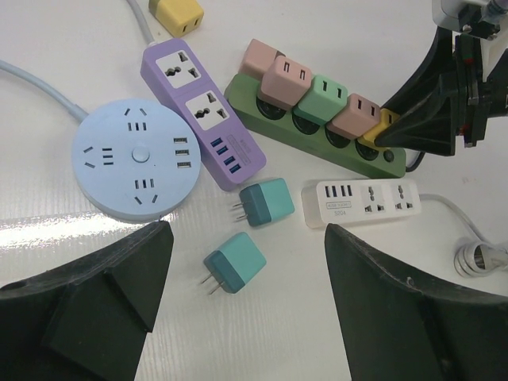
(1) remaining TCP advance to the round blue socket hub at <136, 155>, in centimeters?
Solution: About 11.4cm
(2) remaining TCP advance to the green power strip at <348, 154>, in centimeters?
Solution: About 19.0cm
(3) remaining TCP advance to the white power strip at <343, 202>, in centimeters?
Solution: About 13.1cm
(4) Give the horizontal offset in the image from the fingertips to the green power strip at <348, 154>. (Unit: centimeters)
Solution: 11.0cm to the right
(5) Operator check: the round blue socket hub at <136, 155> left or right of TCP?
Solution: Left
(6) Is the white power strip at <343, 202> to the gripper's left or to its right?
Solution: Right
